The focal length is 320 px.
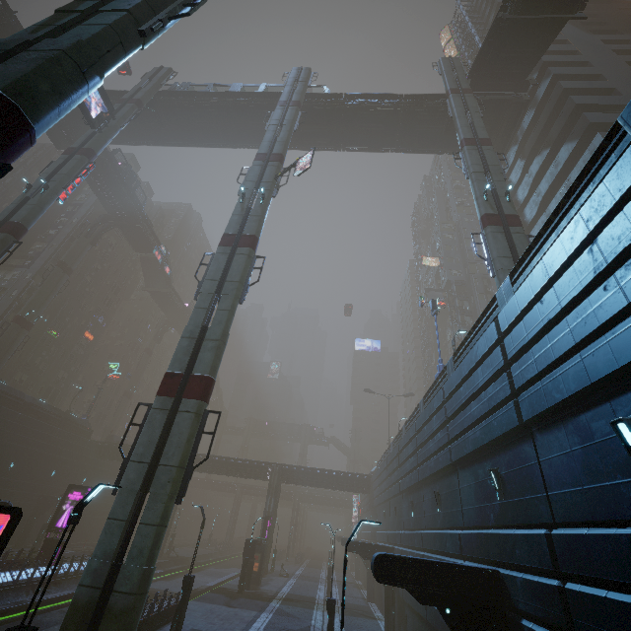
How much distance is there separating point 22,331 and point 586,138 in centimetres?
5968

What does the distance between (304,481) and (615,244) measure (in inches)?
1719

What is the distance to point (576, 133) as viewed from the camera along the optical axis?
80.4ft

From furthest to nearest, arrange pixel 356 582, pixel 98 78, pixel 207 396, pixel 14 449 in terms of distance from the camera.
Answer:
pixel 356 582 > pixel 14 449 > pixel 207 396 > pixel 98 78

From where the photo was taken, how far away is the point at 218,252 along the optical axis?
17984 mm

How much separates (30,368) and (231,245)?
4567 cm

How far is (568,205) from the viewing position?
812cm

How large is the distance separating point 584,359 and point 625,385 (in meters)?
0.87

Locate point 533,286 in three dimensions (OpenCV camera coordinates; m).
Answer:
(5.94, -0.79, 8.59)

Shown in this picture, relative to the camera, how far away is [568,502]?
276 inches

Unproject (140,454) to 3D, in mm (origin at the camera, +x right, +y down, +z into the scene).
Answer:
(-6648, 5262, 11984)

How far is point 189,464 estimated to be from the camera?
1198cm

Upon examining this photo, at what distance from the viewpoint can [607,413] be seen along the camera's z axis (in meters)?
6.17

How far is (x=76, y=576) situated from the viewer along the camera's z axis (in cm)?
2503

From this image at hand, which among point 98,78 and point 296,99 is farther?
point 296,99

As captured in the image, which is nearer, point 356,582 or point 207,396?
point 207,396

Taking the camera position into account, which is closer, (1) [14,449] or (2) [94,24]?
(2) [94,24]

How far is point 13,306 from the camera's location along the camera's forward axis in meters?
41.5

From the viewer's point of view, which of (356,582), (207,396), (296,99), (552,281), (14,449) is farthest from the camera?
(356,582)

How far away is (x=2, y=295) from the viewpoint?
4253cm

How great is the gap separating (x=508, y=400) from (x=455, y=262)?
49.9m

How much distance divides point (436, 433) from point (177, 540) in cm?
7466

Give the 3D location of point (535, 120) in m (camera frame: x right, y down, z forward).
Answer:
(21.86, -19.32, 31.30)
